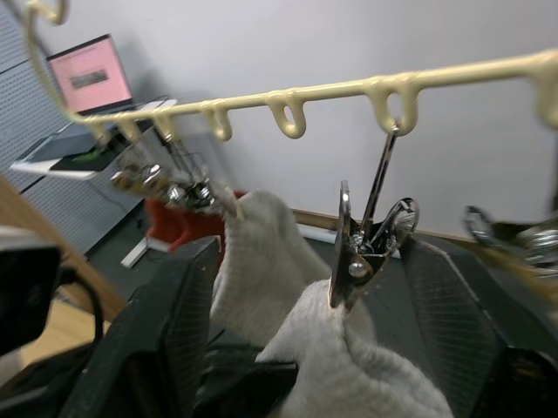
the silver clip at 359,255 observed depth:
101 millimeters
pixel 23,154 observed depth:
1274 millimeters
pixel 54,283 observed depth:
149 millimeters
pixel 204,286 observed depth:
87 millimeters
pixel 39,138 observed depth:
1361 millimeters
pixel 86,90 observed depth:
1147 millimeters
